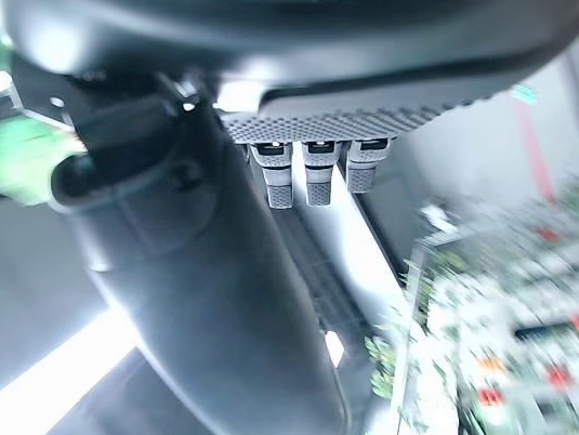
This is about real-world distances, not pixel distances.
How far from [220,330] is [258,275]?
1.6cm

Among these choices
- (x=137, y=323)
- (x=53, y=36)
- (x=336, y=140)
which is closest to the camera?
(x=53, y=36)

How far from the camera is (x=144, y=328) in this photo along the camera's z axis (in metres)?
0.073

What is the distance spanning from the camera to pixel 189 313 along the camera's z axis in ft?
0.239

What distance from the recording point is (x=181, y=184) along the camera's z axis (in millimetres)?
64

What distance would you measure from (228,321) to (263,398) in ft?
0.086

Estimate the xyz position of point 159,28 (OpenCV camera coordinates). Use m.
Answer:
(-0.017, -0.025, 0.044)

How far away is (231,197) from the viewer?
0.070 metres

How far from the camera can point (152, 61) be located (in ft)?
0.168

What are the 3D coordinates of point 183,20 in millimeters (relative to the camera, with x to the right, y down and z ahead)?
(-14, -26, 45)

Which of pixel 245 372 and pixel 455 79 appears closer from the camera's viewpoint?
pixel 455 79

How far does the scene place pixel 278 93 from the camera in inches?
2.24

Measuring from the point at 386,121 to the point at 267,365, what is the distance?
6.8cm

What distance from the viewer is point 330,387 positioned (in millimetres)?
92

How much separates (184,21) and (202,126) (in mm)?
20

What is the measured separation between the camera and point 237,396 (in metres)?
0.082

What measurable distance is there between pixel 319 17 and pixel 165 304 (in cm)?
6.2

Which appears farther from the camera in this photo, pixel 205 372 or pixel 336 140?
pixel 336 140

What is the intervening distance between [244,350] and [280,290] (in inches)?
0.68

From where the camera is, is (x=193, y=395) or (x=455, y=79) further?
(x=193, y=395)

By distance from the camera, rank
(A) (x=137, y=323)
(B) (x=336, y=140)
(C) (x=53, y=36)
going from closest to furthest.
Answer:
(C) (x=53, y=36)
(A) (x=137, y=323)
(B) (x=336, y=140)

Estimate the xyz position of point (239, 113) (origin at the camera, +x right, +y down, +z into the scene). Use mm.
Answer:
(-10, -20, 63)

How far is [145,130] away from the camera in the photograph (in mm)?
58
